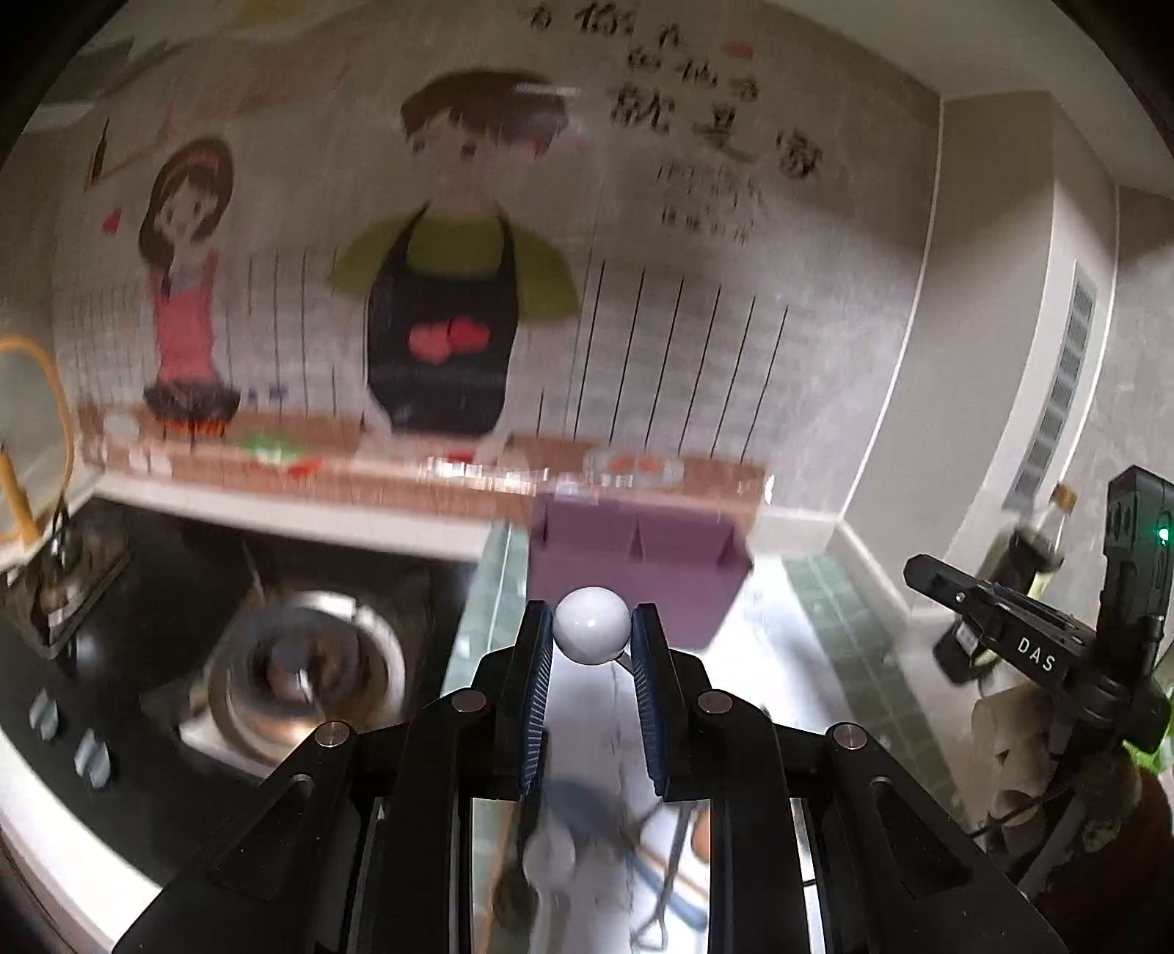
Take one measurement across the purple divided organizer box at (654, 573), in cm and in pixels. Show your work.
Real span ≈ 17.9 cm
Edges: (529, 553), (739, 588)
Apparent span = √((739 − 529)² + (588 − 553)²) = 213 px
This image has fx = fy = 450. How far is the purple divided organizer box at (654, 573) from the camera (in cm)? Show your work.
Distance from the camera = focal length × real span / apparent span = 450 × 17.9 / 213 = 37.8 cm
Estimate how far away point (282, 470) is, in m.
0.48
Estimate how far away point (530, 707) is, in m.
0.08
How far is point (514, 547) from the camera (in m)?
0.49
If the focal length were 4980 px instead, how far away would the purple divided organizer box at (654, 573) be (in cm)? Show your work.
Distance from the camera = focal length × real span / apparent span = 4980 × 17.9 / 213 = 418.5 cm
